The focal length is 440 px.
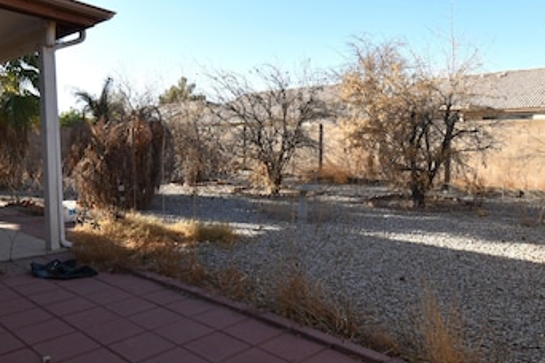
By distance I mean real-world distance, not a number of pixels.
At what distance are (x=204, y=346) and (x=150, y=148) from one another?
5162mm

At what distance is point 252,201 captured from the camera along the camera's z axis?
864 centimetres

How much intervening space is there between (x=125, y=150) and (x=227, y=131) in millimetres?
3579

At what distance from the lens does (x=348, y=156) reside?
10.6 metres

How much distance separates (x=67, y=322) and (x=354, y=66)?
7474 millimetres

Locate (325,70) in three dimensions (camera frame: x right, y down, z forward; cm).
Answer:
(110, -236, 935)

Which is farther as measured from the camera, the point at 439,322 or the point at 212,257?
the point at 212,257

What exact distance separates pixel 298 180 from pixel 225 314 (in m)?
8.12

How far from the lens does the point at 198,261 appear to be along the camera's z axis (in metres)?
4.23

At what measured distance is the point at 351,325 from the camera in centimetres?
278

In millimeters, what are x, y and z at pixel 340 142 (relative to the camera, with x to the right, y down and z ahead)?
(1501, -887, 9989)

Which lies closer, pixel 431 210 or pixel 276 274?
pixel 276 274

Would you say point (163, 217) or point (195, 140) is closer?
point (163, 217)

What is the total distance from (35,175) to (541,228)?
9673mm

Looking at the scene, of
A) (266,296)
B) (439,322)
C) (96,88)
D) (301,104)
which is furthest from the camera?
(96,88)

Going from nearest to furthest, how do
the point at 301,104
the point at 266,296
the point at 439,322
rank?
the point at 439,322 → the point at 266,296 → the point at 301,104

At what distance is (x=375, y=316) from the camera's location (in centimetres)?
313

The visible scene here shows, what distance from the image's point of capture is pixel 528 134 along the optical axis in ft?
32.7

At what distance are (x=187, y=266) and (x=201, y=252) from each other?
2.53 feet

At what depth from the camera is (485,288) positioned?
3807 mm

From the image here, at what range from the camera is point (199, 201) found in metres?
8.74

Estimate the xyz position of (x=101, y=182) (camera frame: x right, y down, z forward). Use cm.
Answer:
(-267, 1, 660)

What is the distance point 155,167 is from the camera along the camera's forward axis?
7473mm
